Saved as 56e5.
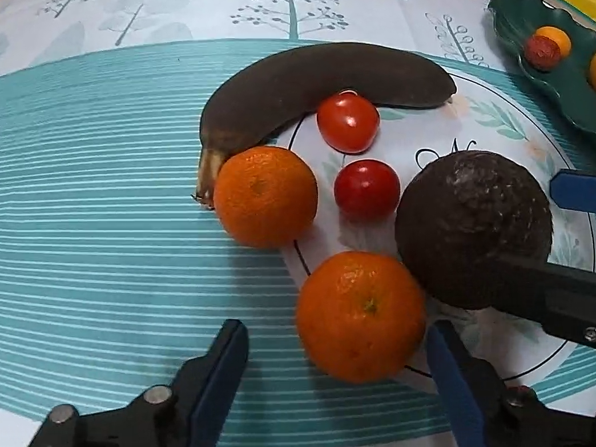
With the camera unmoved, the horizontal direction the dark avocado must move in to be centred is left.
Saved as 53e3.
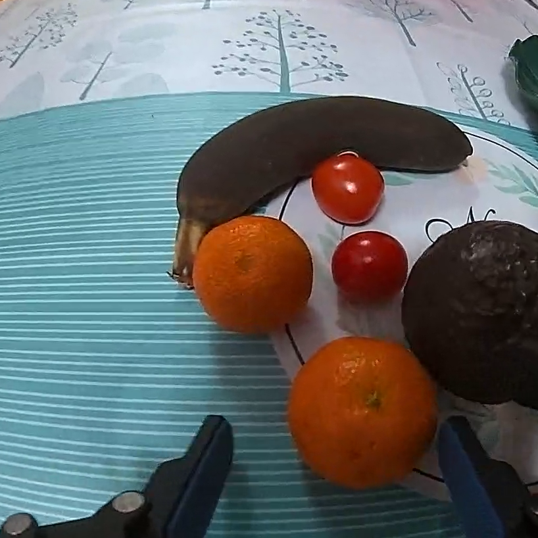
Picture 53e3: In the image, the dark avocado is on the right.
